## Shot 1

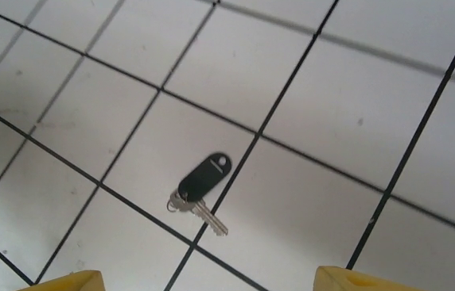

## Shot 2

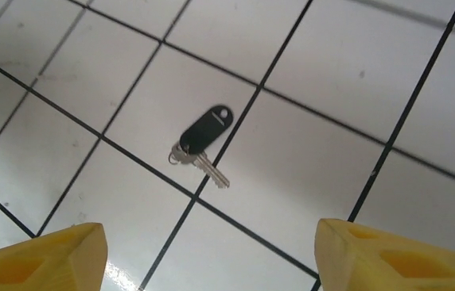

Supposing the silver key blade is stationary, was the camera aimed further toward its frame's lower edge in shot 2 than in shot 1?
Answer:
Yes
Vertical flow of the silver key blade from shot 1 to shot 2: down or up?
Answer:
Up
